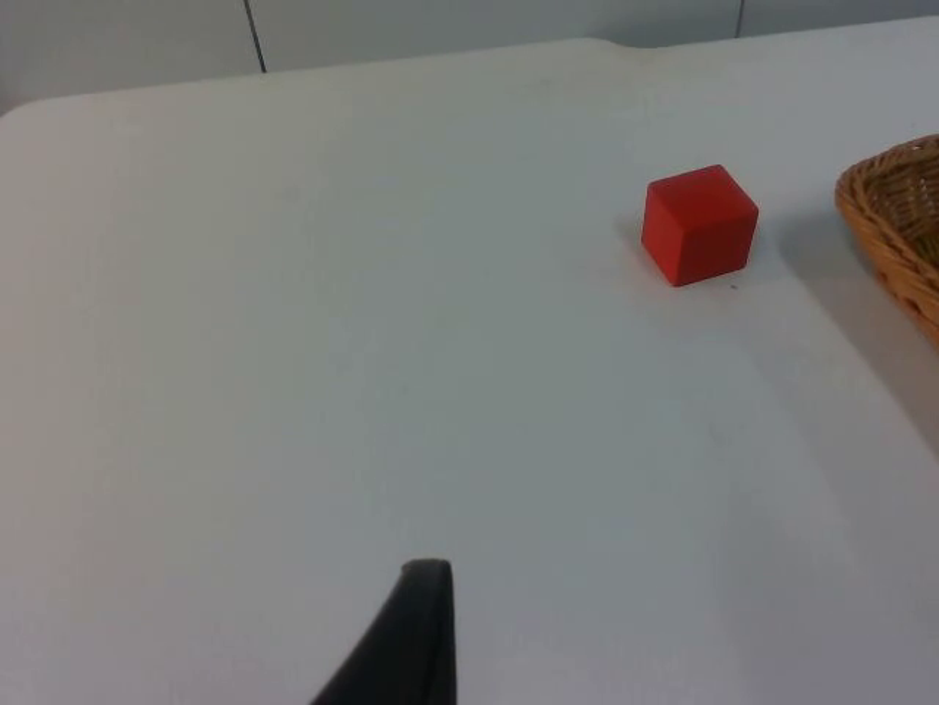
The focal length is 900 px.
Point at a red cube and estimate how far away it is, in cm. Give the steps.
Location: (700, 225)
Edge pixels: (641, 241), (757, 209)
Size in the image = √((757 − 641)² + (241 − 209)²) = 120 px
True size ≈ 7.5 cm
Depth = focal length × true size / size in the image = 900 × 7.5 / 120 = 56.2 cm
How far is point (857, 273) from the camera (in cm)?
55.9
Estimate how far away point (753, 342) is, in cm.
52.6
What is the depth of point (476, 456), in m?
0.48
